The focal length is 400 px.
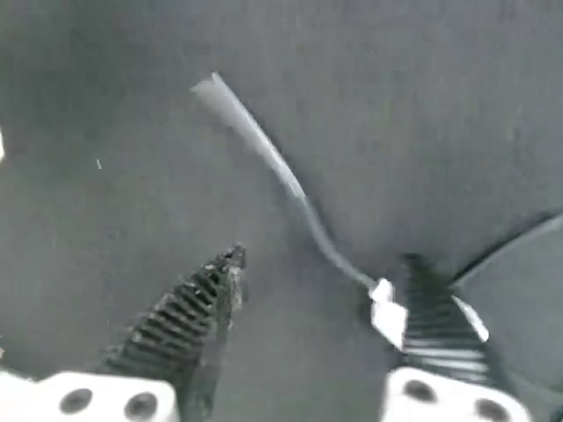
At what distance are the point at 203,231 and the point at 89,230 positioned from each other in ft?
0.183

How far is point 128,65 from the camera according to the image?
6.49 inches

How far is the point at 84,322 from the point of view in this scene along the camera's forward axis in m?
0.222

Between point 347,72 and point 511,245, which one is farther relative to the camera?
point 511,245

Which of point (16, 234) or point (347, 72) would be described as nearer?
point (347, 72)

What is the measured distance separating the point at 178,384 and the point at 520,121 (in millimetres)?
180

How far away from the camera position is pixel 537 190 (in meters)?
0.196

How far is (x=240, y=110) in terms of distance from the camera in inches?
6.86

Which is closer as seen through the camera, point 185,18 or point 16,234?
point 185,18

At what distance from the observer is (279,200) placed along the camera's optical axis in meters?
0.193

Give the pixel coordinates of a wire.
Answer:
(265, 149)

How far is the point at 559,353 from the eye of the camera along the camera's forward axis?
24.4cm

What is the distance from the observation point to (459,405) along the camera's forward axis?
0.074m

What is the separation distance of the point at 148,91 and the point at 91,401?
0.131m

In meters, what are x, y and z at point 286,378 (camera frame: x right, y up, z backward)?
(0.006, -0.105, -0.244)

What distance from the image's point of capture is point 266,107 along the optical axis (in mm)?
174

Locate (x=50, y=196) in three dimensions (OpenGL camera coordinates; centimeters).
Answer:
(-10.6, 0.4, -18.9)

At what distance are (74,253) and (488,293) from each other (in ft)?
0.726
